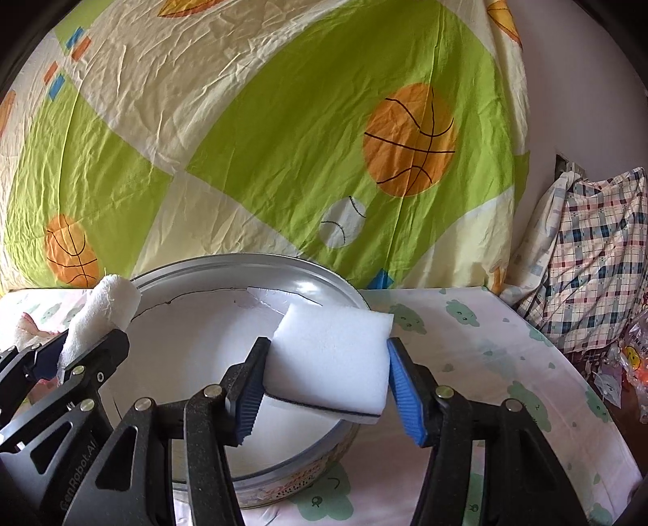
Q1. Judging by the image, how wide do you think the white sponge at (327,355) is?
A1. 2 inches

